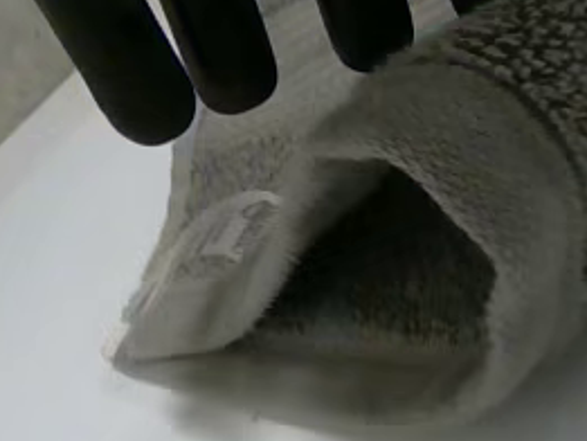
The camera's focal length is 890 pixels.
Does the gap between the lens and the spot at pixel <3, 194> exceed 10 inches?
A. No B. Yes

B

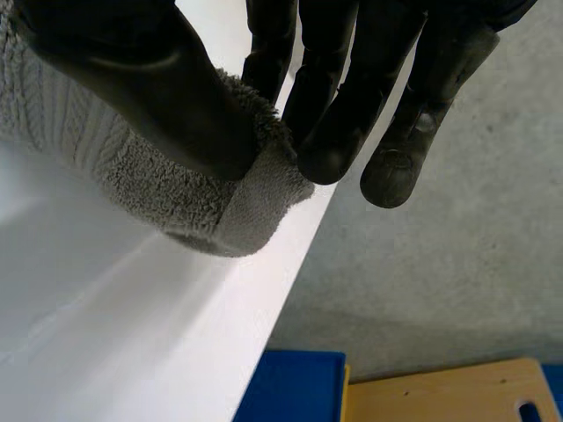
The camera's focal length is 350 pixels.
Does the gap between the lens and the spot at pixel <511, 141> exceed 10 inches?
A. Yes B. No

A

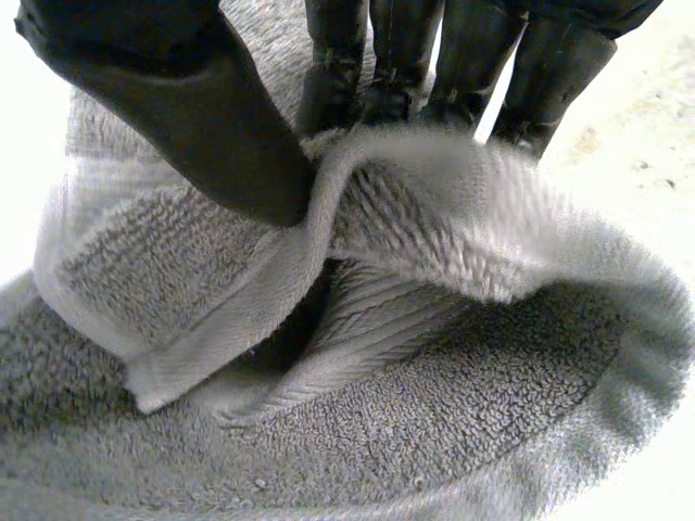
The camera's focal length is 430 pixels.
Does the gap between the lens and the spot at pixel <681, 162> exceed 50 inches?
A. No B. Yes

A

